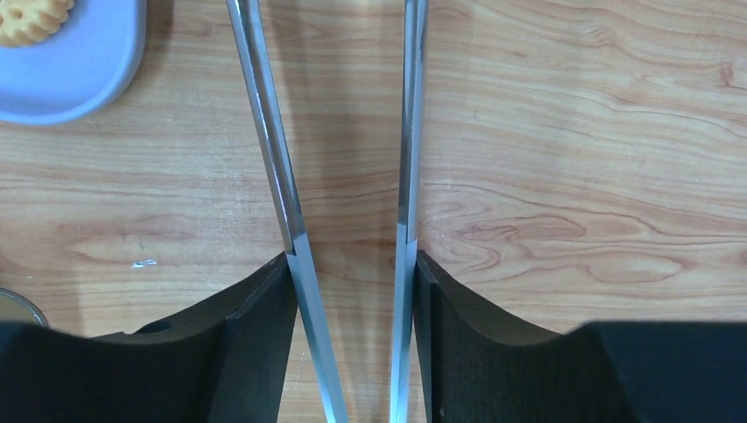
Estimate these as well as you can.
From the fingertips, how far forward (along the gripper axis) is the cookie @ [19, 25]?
0.03 m in the pointing direction.
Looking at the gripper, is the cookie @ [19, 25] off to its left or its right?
That's left.
